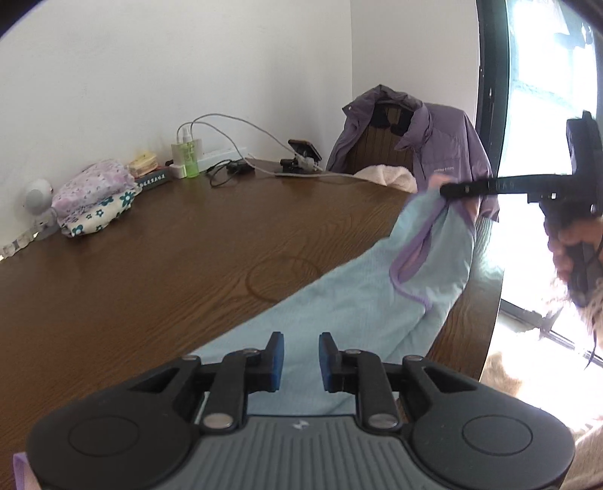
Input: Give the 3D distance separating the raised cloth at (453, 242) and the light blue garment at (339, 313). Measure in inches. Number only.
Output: 5.7
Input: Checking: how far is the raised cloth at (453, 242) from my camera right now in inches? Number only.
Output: 10.3
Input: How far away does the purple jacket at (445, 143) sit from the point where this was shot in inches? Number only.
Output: 27.4
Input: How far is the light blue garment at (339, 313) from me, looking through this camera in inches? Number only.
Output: 9.2
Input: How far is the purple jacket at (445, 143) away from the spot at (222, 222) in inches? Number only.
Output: 27.4
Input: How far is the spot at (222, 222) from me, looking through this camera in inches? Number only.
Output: 15.8
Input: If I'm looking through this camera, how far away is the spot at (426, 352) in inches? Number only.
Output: 7.9
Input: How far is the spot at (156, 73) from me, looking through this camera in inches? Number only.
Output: 20.6
